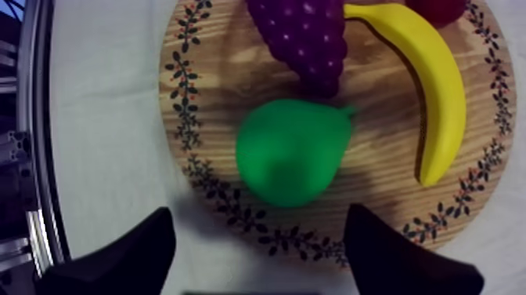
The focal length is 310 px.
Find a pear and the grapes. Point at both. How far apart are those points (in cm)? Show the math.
Pear: at (292, 151), depth ≈ 16.6 cm
Grapes: at (300, 36), depth ≈ 18.2 cm
Difference across the image ≈ 7.2 cm
Depth difference = 18.2 − 16.6 = 1.6 cm
Distance = √(difference across the image² + depth difference²) = √(7.2² + 1.6²) = 7.4 cm
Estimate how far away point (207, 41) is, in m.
0.22
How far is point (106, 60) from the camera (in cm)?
22.7
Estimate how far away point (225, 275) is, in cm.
21.9
